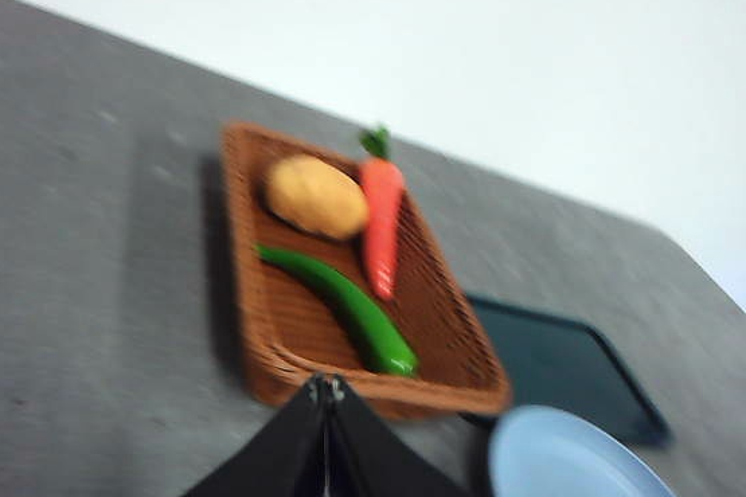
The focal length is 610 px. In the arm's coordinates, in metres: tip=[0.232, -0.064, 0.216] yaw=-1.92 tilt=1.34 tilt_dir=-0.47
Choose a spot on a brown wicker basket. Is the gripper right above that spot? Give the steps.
Brown wicker basket: pixel (277, 345)
Spot straight below the gripper: below the picture
Error right in the picture: about 0.032 m
Error up in the picture: about 0.164 m
Picture right, in the arm's axes = (cos(yaw), sin(yaw)) = (cos(-1.92), sin(-1.92)) = (-0.342, -0.940)
Picture up, in the arm's axes = (-sin(yaw), cos(yaw)) = (0.940, -0.342)
Move = error right * picture right + error up * picture up = 0.032 * (-0.342, -0.940) + 0.164 * (0.940, -0.342) = (0.143, -0.086) m
Target = tip + move = (0.232, -0.064) + (0.143, -0.086) = (0.375, -0.150) m
Distance to move = sqrt(0.143^2 + (-0.086)^2) = 0.167 m
Lined up (within 0.02 m)? 0.167 >= 0.02, so no
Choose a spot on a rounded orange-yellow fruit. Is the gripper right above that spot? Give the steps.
Rounded orange-yellow fruit: pixel (316, 196)
Spot straight below the gripper: below the picture
Error right in the picture: about 0.056 m
Error up in the picture: about 0.363 m
Picture right, in the arm's axes = (cos(yaw), sin(yaw)) = (cos(-1.92), sin(-1.92)) = (-0.342, -0.940)
Picture up, in the arm's axes = (-sin(yaw), cos(yaw)) = (0.940, -0.342)
Move = error right * picture right + error up * picture up = 0.056 * (-0.342, -0.940) + 0.363 * (0.940, -0.342) = (0.322, -0.177) m
Target = tip + move = (0.232, -0.064) + (0.322, -0.177) = (0.554, -0.241) m
Distance to move = sqrt(0.322^2 + (-0.177)^2) = 0.367 m
Lined up (within 0.02 m)? 0.367 >= 0.02, so no
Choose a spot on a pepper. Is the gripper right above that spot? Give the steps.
Pepper: pixel (340, 309)
Spot straight below the gripper: below the picture
Error right in the picture: about 0.093 m
Error up in the picture: about 0.271 m
Picture right, in the arm's axes = (cos(yaw), sin(yaw)) = (cos(-1.92), sin(-1.92)) = (-0.342, -0.940)
Picture up, in the arm's axes = (-sin(yaw), cos(yaw)) = (0.940, -0.342)
Move = error right * picture right + error up * picture up = 0.093 * (-0.342, -0.940) + 0.271 * (0.940, -0.342) = (0.223, -0.180) m
Target = tip + move = (0.232, -0.064) + (0.223, -0.180) = (0.455, -0.244) m
Distance to move = sqrt(0.223^2 + (-0.180)^2) = 0.287 m
Lined up (within 0.02 m)? 0.287 >= 0.02, so no
